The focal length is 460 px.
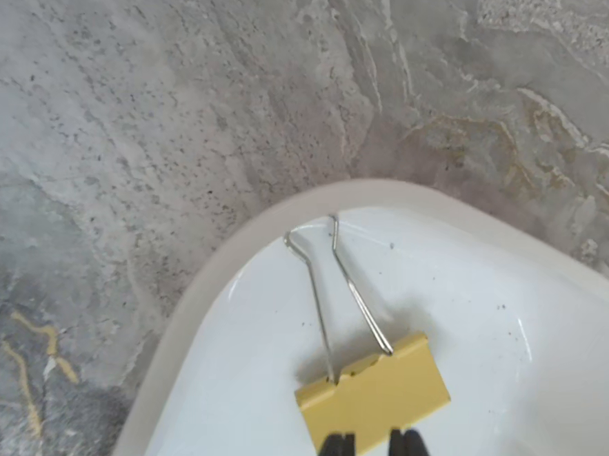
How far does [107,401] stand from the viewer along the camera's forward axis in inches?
6.58

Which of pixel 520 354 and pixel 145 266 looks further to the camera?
pixel 520 354

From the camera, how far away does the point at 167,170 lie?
155 mm

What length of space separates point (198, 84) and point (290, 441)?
12.2 cm

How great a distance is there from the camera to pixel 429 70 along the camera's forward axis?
0.533 ft

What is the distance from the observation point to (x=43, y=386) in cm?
16.3

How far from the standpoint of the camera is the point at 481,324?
18.5cm

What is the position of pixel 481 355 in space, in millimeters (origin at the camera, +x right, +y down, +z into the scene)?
(74, 49, 188)

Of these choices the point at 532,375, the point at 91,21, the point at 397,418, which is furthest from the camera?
the point at 532,375

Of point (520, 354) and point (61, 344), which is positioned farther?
point (520, 354)

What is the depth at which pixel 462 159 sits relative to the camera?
0.171 meters

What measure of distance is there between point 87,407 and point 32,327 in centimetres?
3.0

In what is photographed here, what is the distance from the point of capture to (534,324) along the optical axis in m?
0.187

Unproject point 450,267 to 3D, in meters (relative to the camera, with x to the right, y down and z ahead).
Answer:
(0.058, 0.014, 0.178)

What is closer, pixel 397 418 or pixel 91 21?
pixel 91 21

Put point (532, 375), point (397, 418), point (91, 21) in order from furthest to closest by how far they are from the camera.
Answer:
point (532, 375), point (397, 418), point (91, 21)

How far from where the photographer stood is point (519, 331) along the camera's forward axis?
0.189 metres

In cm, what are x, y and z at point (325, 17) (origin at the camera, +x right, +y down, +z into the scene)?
(0.8, -6.7, 15.3)

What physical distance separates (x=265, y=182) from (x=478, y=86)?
0.285ft

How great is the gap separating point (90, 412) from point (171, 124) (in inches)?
3.57

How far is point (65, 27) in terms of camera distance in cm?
14.3

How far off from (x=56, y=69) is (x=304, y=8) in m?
0.076

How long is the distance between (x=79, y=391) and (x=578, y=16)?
0.726 ft
